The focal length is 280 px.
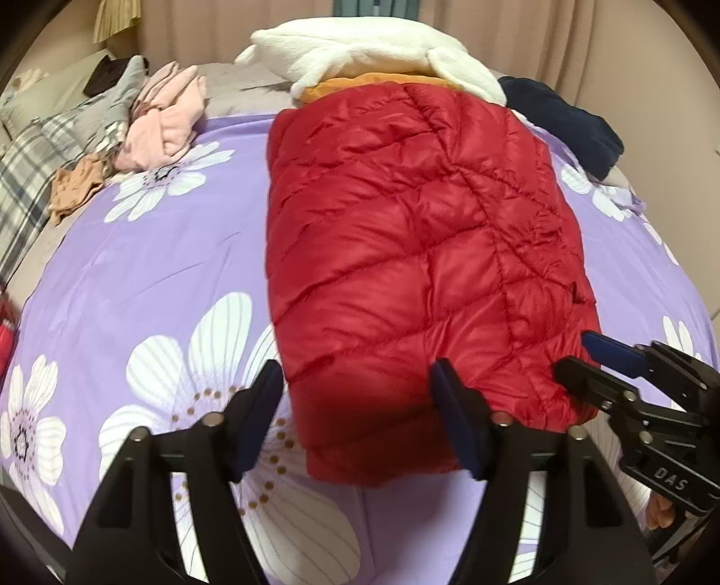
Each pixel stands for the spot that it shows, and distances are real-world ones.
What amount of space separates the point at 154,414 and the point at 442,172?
25.2 centimetres

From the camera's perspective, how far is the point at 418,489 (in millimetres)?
139

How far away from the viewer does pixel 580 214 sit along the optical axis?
0.344m

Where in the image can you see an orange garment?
(381, 78)

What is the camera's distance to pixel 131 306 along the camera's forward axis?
0.677ft

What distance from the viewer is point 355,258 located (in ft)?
0.398

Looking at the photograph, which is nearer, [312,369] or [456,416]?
[456,416]

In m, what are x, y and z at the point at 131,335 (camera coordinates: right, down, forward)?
(-0.210, 0.037, 0.188)

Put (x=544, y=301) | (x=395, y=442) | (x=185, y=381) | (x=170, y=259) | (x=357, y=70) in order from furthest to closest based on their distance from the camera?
(x=357, y=70)
(x=170, y=259)
(x=185, y=381)
(x=544, y=301)
(x=395, y=442)

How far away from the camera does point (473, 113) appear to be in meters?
0.135

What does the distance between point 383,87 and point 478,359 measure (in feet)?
0.570

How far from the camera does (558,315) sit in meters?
0.127

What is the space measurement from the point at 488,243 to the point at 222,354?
0.193 metres

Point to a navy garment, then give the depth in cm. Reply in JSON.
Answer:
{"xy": [561, 120], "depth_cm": 38.4}

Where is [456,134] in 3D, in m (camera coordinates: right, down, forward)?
(0.054, -0.091, 0.132)

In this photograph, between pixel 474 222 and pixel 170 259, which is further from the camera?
pixel 170 259

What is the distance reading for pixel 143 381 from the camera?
0.542ft

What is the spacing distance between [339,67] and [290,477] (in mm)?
557

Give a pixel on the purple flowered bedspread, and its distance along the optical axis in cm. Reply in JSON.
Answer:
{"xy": [134, 278], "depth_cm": 22.7}

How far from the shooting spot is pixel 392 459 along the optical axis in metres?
0.102

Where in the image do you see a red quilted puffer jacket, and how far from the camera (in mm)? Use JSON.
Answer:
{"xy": [418, 233], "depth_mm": 124}
